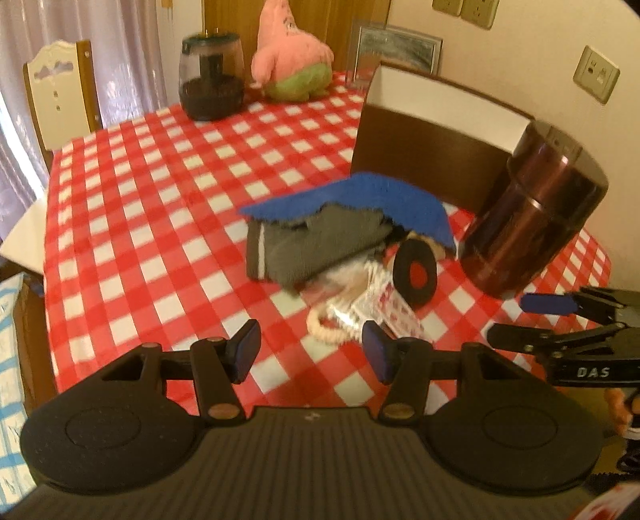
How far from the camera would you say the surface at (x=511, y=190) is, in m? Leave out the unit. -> 0.247
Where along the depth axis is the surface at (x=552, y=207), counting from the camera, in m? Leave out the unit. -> 0.210
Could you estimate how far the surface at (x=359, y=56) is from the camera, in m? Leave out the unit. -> 0.565
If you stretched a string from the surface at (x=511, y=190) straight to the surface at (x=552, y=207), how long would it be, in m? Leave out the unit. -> 0.049
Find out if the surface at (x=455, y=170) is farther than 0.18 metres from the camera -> yes
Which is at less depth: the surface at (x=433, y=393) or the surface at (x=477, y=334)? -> surface at (x=433, y=393)
